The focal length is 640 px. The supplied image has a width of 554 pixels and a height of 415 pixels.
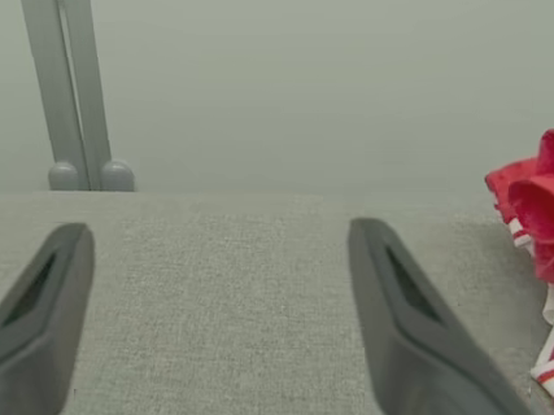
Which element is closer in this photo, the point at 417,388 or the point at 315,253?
the point at 417,388

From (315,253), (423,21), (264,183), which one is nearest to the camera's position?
(315,253)

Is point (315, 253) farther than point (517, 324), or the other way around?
point (315, 253)

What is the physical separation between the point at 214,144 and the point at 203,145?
0.014 meters

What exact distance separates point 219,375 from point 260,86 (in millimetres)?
491

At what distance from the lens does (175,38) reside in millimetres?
701

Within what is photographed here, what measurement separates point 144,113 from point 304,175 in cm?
20.5

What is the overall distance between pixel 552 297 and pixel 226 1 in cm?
48.4

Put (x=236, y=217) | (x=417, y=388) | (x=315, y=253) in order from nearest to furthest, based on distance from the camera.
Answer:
(x=417, y=388) < (x=315, y=253) < (x=236, y=217)

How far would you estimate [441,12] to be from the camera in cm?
68.8

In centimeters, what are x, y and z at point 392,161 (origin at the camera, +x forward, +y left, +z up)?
(77.1, -13.3, 5.4)

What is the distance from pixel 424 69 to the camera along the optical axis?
71.7cm

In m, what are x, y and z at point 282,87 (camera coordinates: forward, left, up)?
(0.727, -0.005, 0.135)

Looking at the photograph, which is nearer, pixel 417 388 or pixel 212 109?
pixel 417 388

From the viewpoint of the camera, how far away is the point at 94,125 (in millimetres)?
757

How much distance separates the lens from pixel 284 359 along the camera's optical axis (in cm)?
29.2

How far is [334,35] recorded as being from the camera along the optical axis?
69.9 centimetres

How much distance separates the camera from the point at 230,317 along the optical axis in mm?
317

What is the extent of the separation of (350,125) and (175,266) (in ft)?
1.428

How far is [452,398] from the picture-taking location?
0.260ft

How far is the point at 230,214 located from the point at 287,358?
0.150m

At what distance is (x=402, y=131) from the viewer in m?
0.753

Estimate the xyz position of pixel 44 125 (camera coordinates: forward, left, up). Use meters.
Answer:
(0.754, 0.284, 0.100)
